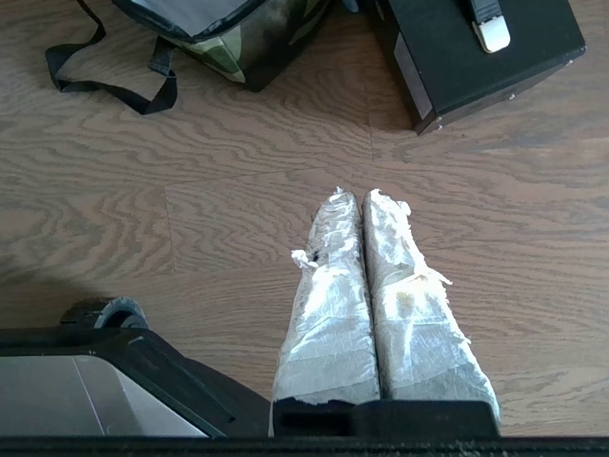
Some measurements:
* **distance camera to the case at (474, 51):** 0.409 m
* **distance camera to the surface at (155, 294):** 0.613 m
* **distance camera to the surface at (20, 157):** 0.621 m
